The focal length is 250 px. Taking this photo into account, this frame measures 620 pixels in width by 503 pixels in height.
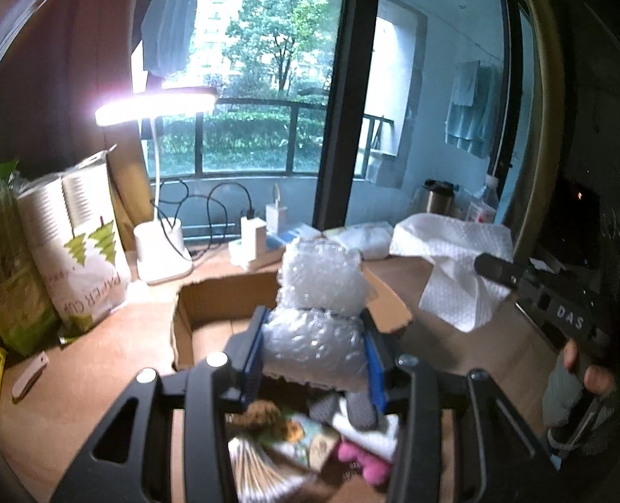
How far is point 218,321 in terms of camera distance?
0.31 meters

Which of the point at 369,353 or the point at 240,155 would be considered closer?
the point at 369,353

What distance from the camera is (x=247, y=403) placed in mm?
69

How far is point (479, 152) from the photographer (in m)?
1.38

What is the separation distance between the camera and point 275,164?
23.48 inches

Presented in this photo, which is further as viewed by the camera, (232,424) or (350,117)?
(350,117)

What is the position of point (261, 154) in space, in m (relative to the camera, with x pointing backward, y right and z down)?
(-0.571, -0.120, -0.241)

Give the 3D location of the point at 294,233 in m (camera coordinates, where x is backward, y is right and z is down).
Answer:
(-0.515, -0.032, -0.038)

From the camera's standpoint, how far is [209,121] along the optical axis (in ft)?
1.57

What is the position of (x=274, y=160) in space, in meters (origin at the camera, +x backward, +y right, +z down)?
(-0.591, -0.089, -0.232)

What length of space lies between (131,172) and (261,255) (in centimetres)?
28.5

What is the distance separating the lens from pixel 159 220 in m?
0.38

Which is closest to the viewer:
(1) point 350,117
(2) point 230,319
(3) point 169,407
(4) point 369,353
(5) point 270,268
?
(3) point 169,407

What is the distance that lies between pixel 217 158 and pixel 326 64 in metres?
0.36

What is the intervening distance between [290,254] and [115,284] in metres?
0.32

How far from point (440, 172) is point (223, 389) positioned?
2328 mm

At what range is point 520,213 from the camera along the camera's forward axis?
0.70 metres

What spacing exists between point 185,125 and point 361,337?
575 millimetres

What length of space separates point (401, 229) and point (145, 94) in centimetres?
29.9

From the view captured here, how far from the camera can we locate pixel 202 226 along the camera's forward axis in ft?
1.69

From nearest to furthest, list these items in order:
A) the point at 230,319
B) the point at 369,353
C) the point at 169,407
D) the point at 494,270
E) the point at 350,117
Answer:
1. the point at 169,407
2. the point at 369,353
3. the point at 494,270
4. the point at 230,319
5. the point at 350,117

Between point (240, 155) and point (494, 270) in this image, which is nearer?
point (494, 270)

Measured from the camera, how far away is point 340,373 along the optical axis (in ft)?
0.30
